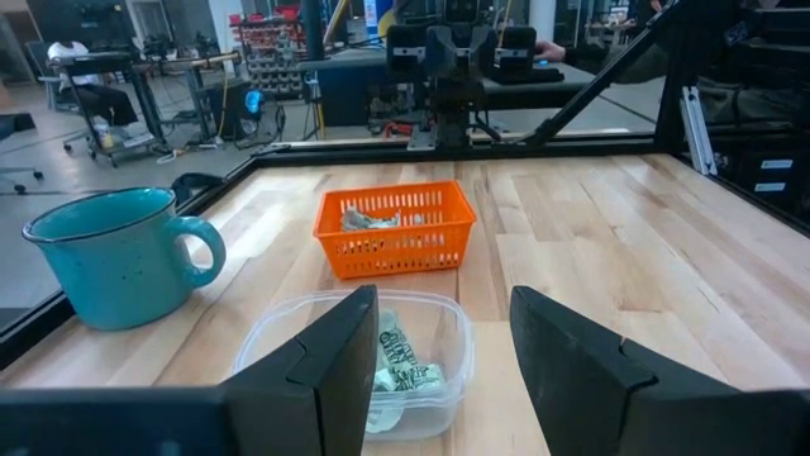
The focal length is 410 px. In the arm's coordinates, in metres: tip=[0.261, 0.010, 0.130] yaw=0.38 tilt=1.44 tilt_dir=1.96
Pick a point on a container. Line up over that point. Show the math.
Container: at (434, 322)
Going straight down, the gripper lands: below the image
Error right in the image ≈ 0.002 m
Error up in the image ≈ 0.162 m
Image right, in the arm's axes = (cos(yaw), sin(yaw)) = (cos(0.38), sin(0.38)) = (0.929, 0.371)
Image up, in the arm's axes = (-sin(yaw), cos(yaw)) = (-0.371, 0.929)
Move = error right · image right + error up · image up = 0.002 · (0.929, 0.371) + 0.162 · (-0.371, 0.929) = (-0.058, 0.151) m
New position = tip + move = (0.261, 0.010) + (-0.058, 0.151) = (0.203, 0.161) m
Distance to move = √((-0.058)² + 0.151²) = 0.162 m
Already lined up (within 0.02 m)? 0.162 ≥ 0.02, so no
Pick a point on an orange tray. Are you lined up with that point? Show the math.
Orange tray: at (411, 247)
Going straight down, the gripper lands: below the image
Error right in the image ≈ -0.014 m
Error up in the image ≈ 0.253 m
Image right, in the arm's axes = (cos(yaw), sin(yaw)) = (cos(0.38), sin(0.38)) = (0.929, 0.371)
Image up, in the arm's axes = (-sin(yaw), cos(yaw)) = (-0.371, 0.929)
Move = error right · image right + error up · image up = -0.014 · (0.929, 0.371) + 0.253 · (-0.371, 0.929) = (-0.107, 0.230) m
New position = tip + move = (0.261, 0.010) + (-0.107, 0.230) = (0.154, 0.240) m
Distance to move = √((-0.107)² + 0.230²) = 0.254 m
Lined up (within 0.02 m)? 0.254 ≥ 0.02, so no
